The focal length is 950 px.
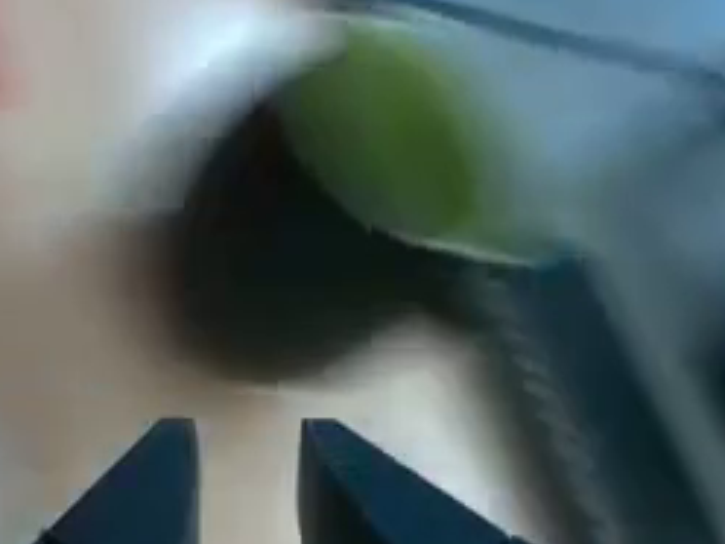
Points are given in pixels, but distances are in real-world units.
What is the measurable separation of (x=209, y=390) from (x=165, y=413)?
0.02 meters

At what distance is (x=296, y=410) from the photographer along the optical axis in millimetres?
325

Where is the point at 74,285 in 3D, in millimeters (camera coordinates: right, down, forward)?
(-88, 4, 284)

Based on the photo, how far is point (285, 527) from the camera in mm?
301

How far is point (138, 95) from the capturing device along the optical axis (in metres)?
0.34

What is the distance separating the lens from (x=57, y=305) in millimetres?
276

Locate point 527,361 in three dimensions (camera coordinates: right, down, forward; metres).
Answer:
(0.072, 0.041, 0.452)

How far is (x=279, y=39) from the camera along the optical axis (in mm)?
410

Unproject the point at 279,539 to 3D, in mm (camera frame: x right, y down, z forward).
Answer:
(-27, 84, 297)

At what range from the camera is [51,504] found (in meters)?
0.25

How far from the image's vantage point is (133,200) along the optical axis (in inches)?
12.39

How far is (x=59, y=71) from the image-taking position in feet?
1.04

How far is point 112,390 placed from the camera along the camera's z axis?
0.28 m
